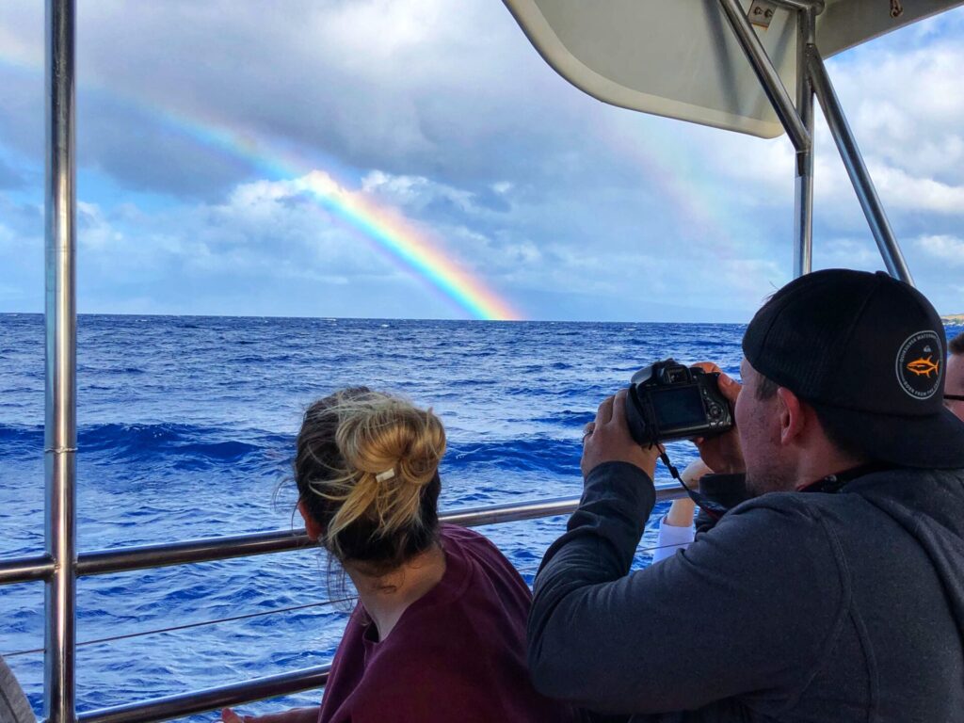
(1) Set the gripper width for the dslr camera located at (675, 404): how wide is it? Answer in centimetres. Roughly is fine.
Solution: 12 cm
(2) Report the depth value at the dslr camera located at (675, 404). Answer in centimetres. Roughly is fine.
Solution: 151 cm
